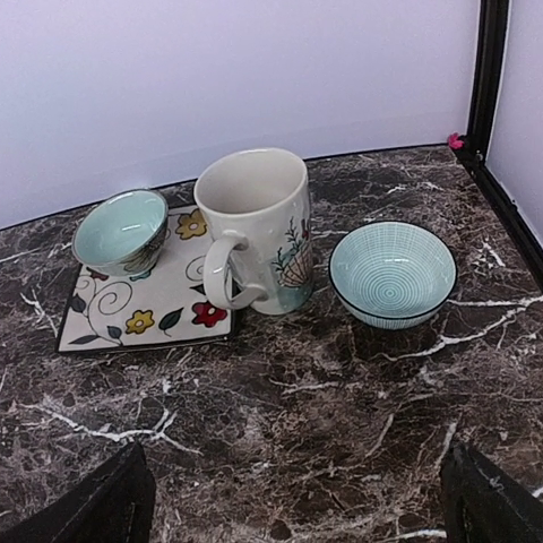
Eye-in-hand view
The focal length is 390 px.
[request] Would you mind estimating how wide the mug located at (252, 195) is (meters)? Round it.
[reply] 0.08 m
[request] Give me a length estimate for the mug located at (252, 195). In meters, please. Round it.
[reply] 0.15 m
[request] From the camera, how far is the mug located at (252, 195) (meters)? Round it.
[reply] 0.34 m
